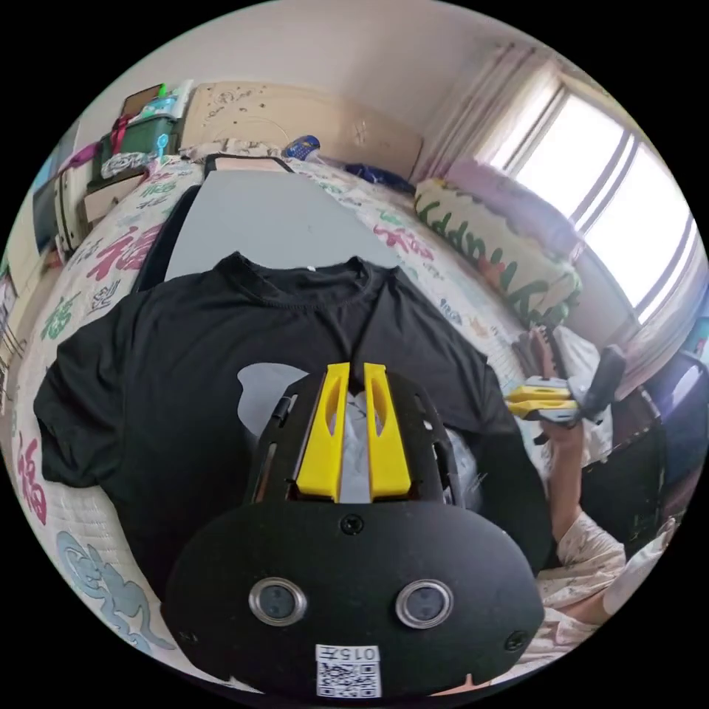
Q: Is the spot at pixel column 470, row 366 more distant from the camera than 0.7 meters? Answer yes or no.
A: No
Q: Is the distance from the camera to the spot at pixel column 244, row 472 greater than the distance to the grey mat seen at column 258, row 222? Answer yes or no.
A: No
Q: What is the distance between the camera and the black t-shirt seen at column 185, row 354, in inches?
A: About 7.7 inches
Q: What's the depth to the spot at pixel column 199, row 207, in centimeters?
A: About 37.9 centimeters
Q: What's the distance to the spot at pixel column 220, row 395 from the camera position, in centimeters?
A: About 19.5 centimeters
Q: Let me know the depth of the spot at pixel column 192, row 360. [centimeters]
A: About 19.8 centimeters
